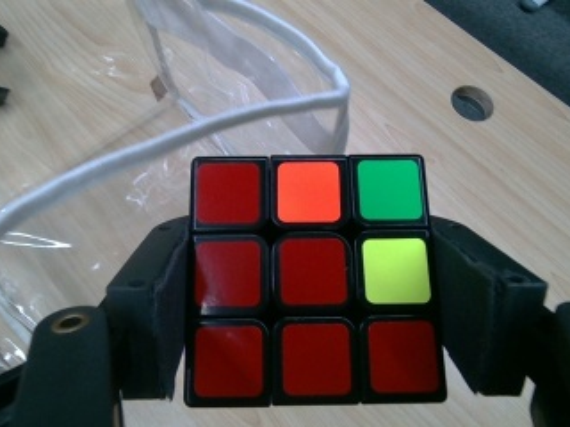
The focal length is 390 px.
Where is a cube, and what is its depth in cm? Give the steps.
Position in the image: (314, 278)
Edges: (313, 157), (316, 405)
Size in pixels = √((316 − 313)² + (405 − 157)²) = 248 px
True size ≈ 5.6 cm
Distance = focal length × true size / size in pixels = 390 × 5.6 / 248 = 8.8 cm
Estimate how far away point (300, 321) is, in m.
0.086
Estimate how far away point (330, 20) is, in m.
0.460
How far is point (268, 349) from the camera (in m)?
0.085
